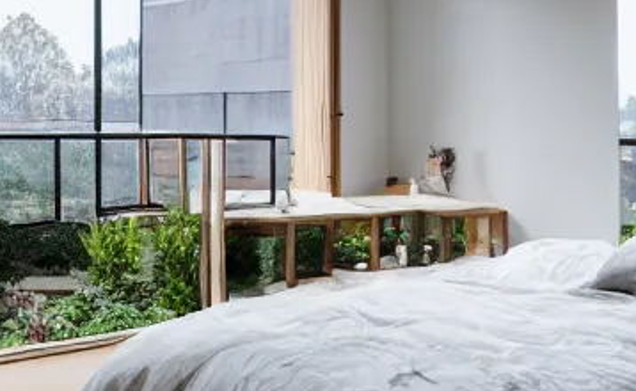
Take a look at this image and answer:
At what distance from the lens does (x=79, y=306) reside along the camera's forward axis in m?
5.48

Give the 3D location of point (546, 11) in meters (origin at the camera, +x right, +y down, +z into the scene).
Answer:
(1.36, -1.11, 5.76)

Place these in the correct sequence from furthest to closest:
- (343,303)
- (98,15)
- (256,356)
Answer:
(98,15) → (343,303) → (256,356)

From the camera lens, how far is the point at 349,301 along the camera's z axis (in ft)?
11.5

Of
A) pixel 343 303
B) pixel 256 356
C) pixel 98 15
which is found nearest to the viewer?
pixel 256 356

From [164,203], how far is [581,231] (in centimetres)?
247

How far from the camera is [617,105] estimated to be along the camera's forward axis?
18.2 ft

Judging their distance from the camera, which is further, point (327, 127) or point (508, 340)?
point (327, 127)

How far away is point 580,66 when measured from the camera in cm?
565

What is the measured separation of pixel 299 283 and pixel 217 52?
2.93 metres

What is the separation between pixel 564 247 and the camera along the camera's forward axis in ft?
14.6

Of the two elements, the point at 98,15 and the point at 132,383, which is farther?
the point at 98,15

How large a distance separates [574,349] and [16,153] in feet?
11.6

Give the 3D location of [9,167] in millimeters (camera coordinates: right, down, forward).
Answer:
(-1812, -157, 5377)

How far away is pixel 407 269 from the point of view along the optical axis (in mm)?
5803

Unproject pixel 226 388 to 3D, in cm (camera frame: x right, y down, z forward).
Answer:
(-26, 53, 266)

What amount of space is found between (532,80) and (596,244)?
5.64 ft

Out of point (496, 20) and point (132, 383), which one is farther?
point (496, 20)

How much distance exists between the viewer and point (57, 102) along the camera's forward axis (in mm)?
5747

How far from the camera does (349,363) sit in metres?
2.65

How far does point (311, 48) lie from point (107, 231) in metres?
1.83

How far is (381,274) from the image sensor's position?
5.68 meters

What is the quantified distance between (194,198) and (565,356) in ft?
10.00
